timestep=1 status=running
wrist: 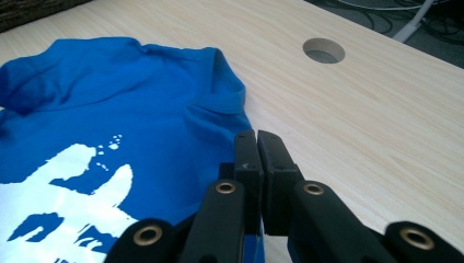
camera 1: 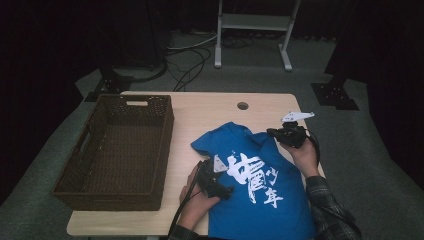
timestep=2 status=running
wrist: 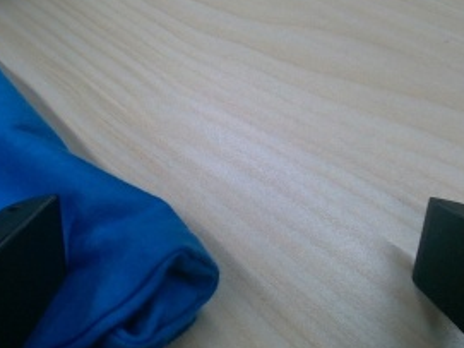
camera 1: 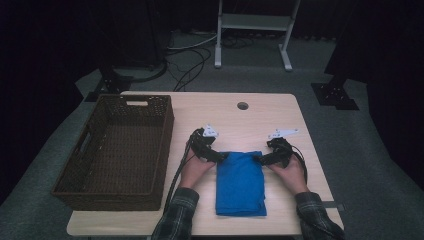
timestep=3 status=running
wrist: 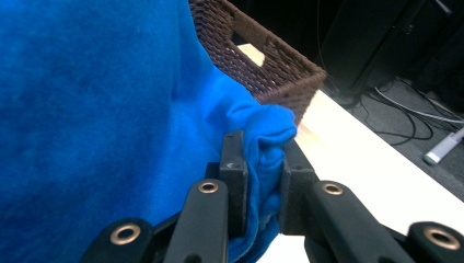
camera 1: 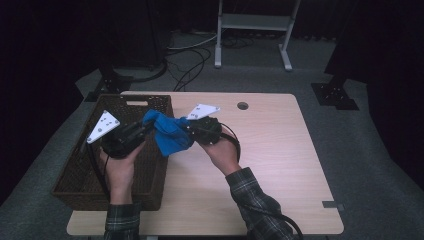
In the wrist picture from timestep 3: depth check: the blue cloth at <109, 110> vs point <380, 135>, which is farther point <380, 135>
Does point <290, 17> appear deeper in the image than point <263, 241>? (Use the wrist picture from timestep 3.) yes
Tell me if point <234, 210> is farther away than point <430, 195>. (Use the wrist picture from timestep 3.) no
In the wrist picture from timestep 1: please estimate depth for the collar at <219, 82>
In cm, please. approximately 23.8 centimeters
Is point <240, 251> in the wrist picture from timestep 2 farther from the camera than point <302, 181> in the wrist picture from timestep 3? yes
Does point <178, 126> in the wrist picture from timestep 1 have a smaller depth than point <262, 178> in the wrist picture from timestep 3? no
